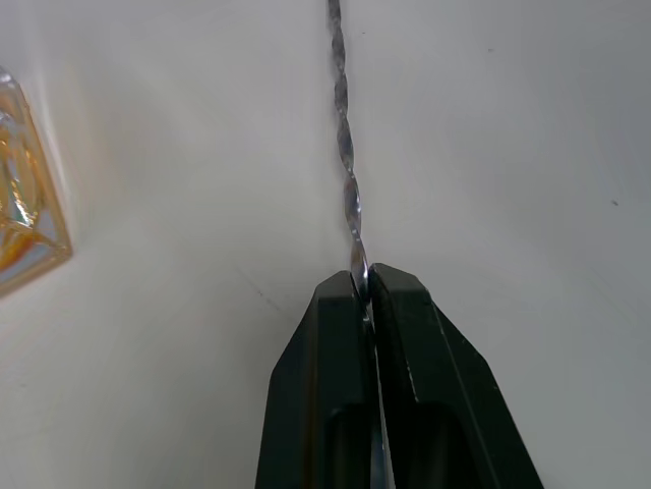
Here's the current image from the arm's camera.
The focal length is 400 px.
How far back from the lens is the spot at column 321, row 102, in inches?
Approximately 5.5 inches.
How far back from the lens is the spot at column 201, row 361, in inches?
Approximately 4.1 inches.
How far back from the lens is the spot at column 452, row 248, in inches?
Approximately 4.3 inches.
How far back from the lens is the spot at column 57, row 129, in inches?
Approximately 6.1 inches.
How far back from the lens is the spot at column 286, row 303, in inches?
Approximately 4.3 inches.
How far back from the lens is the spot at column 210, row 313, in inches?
Approximately 4.4 inches.
